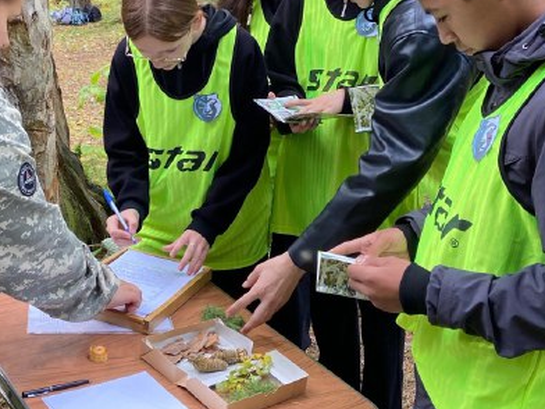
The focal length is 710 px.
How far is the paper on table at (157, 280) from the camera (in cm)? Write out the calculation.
Edge pixels: (136, 311), (207, 270)
Actual size ≈ 27.1 cm
Apparent size = √((207 − 136)² + (311 − 270)²) = 82 px
Distance = focal length × actual size ÷ apparent size = 710 × 27.1 ÷ 82 = 234.6 cm
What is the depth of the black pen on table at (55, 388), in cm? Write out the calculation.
Edge pixels: (21, 396), (89, 381)
Actual size ≈ 17.0 cm
Apparent size = √((89 − 21)² + (396 − 381)²) = 70 px
Distance = focal length × actual size ÷ apparent size = 710 × 17.0 ÷ 70 = 172.4 cm
